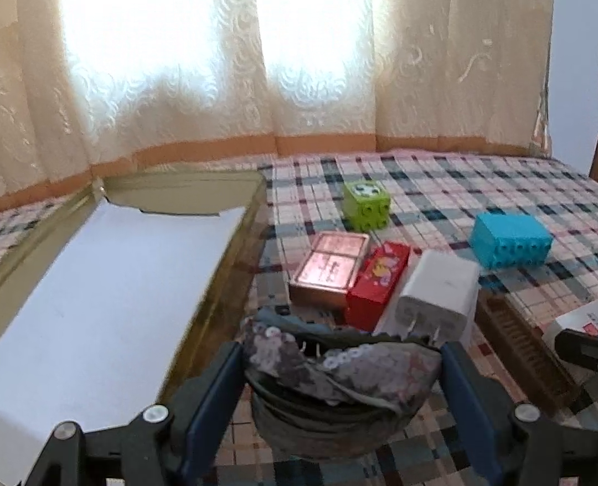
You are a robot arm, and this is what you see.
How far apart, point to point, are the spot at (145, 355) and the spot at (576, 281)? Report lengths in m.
about 0.339 metres
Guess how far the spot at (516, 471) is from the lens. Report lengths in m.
about 0.049 metres
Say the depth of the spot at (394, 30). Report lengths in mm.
about 384 millimetres
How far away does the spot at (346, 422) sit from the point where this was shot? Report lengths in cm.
about 8.7 centimetres
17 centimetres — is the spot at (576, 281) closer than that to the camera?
no
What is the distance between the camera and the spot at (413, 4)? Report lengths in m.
about 0.357 metres
